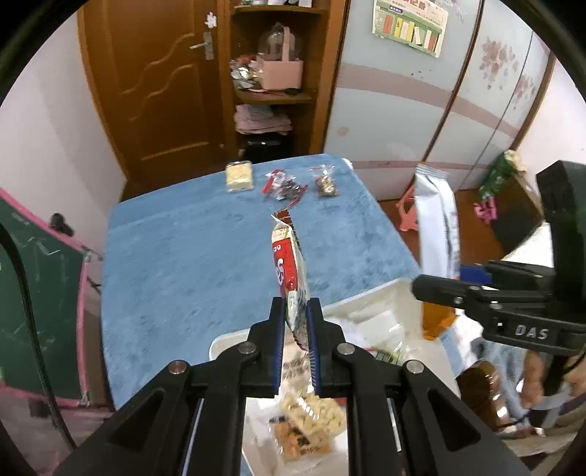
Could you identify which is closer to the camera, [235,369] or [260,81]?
[235,369]

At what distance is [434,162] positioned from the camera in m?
1.234

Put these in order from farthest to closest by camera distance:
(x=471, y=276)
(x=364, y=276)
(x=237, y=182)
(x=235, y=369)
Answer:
(x=237, y=182) → (x=364, y=276) → (x=471, y=276) → (x=235, y=369)

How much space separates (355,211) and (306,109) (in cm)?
65.4

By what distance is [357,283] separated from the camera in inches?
15.87

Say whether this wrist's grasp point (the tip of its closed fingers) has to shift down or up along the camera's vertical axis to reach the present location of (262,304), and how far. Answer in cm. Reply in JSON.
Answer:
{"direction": "down", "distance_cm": 6.1}

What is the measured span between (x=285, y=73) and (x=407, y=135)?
0.725 meters

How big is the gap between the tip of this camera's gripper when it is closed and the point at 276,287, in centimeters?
26.1

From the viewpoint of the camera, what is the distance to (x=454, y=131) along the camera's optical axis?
39.92 inches

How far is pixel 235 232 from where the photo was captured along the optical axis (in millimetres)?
443

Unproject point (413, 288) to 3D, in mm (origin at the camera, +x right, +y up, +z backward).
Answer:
(86, -29, -140)

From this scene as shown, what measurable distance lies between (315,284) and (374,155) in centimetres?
99.3

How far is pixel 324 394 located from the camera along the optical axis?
0.063 metres

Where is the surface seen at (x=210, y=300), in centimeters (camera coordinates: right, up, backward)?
(-14.0, -9.1, -36.6)

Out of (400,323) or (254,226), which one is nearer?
(400,323)

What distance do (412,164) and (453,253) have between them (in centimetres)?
137.8

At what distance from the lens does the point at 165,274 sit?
15.02 inches

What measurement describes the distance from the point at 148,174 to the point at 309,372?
5.761ft

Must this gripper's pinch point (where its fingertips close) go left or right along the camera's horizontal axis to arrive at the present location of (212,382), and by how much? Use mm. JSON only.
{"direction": "left", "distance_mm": 25}

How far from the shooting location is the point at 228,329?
1.121 feet

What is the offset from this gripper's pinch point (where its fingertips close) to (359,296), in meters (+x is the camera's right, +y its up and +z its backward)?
(0.098, -0.034, -0.175)

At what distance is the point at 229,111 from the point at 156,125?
1.659ft

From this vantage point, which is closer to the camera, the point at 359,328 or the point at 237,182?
the point at 359,328

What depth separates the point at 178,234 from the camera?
1.415 ft

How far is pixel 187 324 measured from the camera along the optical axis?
1.109 ft

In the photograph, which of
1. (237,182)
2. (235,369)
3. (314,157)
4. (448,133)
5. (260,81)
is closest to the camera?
(235,369)

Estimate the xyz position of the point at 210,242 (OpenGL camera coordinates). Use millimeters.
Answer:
(-160, 9, -427)
